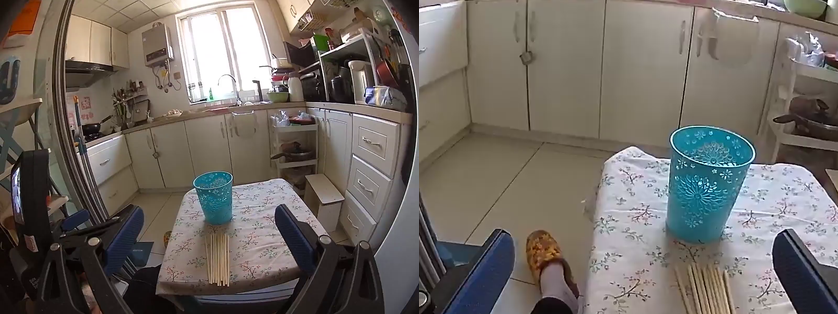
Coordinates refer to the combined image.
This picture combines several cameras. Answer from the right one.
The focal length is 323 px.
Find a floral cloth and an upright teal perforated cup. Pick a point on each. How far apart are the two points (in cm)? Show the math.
Floral cloth: pixel (780, 219), depth ≈ 56.3 cm
Upright teal perforated cup: pixel (709, 190), depth ≈ 44.0 cm
Gap in the image plane ≈ 18.8 cm
Depth gap = 56.3 - 44.0 = 12.3 cm
Straight-line distance = √(gap in the image plane² + depth gap²) = √(18.8² + 12.3²) = 22.5 cm
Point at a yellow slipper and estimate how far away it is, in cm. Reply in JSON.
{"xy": [547, 256], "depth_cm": 85.8}
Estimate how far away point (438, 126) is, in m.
1.297
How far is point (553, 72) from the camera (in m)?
1.405
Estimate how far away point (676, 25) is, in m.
1.256
